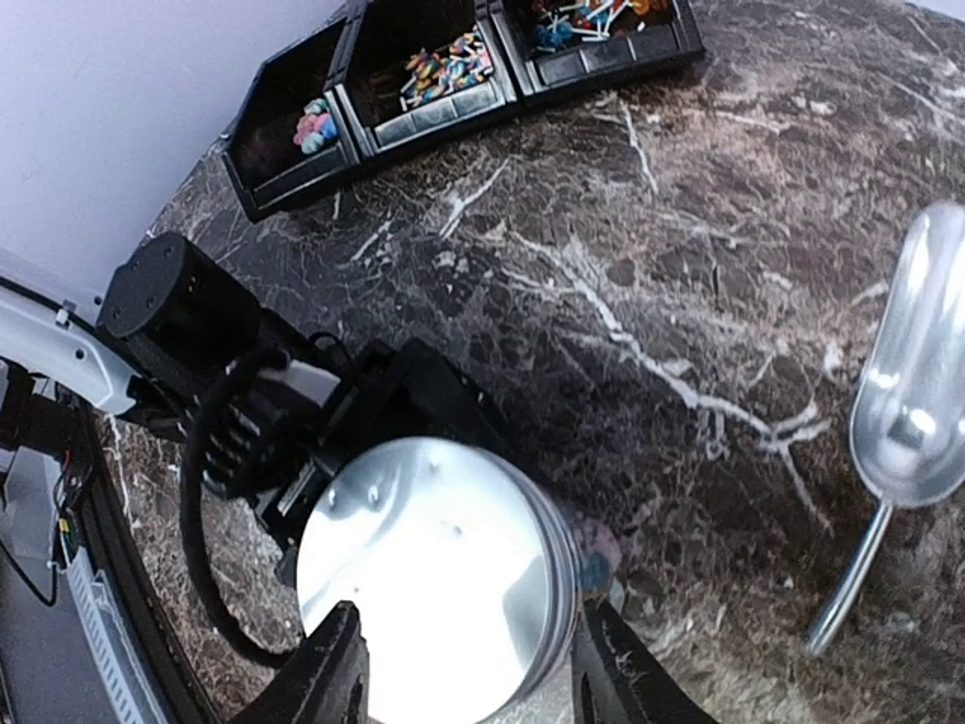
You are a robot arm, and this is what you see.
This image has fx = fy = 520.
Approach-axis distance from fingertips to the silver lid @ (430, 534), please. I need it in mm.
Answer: Approximately 39 millimetres.
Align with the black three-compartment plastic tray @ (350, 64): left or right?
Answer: Looks like left.
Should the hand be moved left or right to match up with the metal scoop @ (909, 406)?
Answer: From what I can see, right.
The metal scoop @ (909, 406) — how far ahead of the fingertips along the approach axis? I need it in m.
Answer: 0.062 metres along the approach axis.
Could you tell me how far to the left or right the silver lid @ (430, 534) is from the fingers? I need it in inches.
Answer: Close to 0.4 inches to the left.
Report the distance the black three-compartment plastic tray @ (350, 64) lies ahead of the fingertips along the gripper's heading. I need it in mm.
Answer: 331 millimetres from the fingertips.
